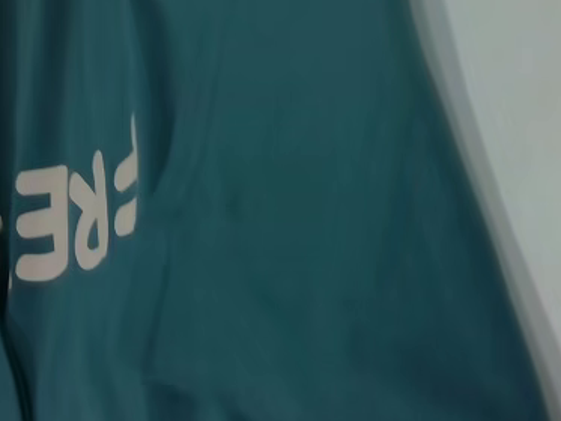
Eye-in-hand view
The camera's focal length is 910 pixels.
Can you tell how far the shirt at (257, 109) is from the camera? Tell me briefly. About 30.7 cm.
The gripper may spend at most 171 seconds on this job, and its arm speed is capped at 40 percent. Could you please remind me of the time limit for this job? The time limit for this job is 171 seconds.
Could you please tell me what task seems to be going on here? It looks like a piece of cloth, possibly a shirt, is being handled or folded, though the exact step isn't clear.
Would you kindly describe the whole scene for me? A dark teal piece of fabric, possibly a shirt, fills most of the view. Pale, rounded letters are printed near the left side, where the cloth has some soft folds. A whitish surface shows along the right edge.
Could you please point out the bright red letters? The letters are whitish, not red.
